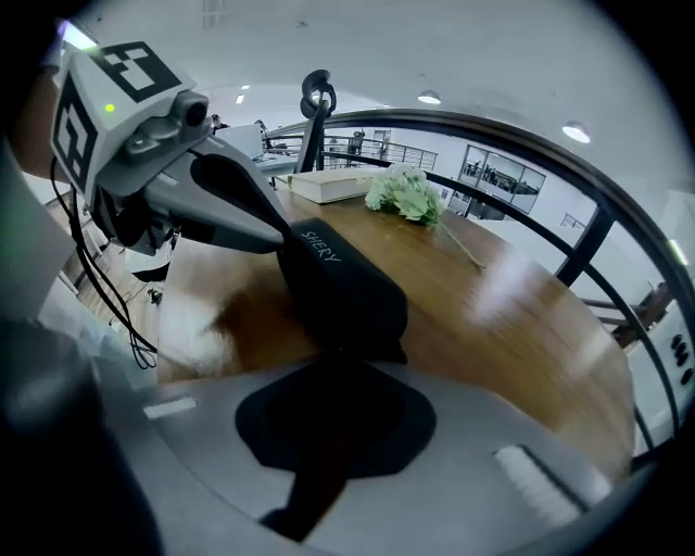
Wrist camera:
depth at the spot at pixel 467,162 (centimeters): 393.8
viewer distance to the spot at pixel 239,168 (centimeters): 10.4
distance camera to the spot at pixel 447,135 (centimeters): 39.6
